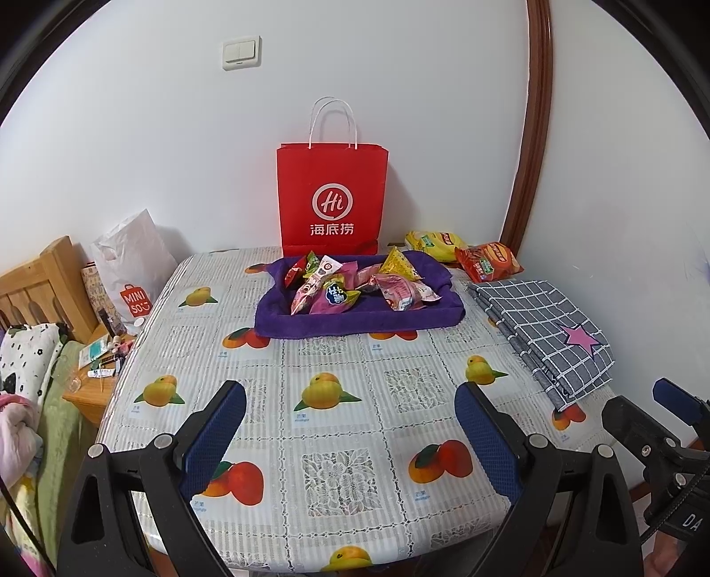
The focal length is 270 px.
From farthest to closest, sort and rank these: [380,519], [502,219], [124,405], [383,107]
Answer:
1. [502,219]
2. [383,107]
3. [124,405]
4. [380,519]

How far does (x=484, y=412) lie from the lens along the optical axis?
0.279 ft

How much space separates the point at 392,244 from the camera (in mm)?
752

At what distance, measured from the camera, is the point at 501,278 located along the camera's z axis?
24.42 inches

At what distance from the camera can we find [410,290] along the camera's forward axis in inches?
18.50

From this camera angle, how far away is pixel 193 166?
0.53m

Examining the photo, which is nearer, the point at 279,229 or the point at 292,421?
the point at 292,421

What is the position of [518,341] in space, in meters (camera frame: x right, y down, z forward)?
(0.307, 0.061, 0.423)

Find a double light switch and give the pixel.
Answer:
(240,51)

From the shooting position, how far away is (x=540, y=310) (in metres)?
0.50

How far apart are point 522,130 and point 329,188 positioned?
0.63 metres

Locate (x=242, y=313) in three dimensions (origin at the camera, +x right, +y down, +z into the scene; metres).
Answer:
(-0.197, 0.009, 0.477)

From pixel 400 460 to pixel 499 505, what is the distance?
0.14 meters

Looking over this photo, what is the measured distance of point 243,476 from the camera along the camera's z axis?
0.24 m

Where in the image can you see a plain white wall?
(399,66)

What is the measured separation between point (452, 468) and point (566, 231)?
27.03 inches

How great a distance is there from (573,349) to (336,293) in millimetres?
466

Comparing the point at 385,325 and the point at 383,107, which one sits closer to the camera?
the point at 385,325

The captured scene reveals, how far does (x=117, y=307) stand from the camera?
1.830ft
